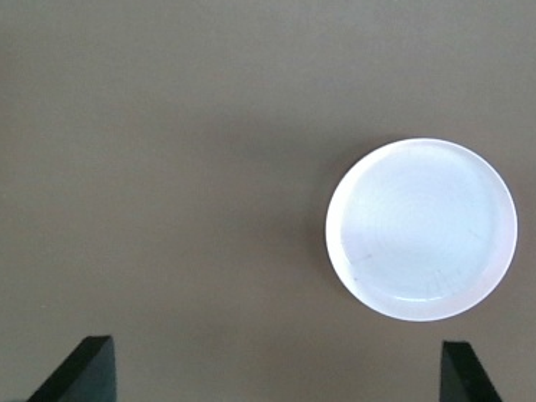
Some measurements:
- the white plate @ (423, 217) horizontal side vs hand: Right.
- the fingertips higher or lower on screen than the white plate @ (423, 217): Lower.
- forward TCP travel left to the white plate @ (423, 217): 385 mm.
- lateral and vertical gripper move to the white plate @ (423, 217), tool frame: Right 117 mm, down 51 mm.
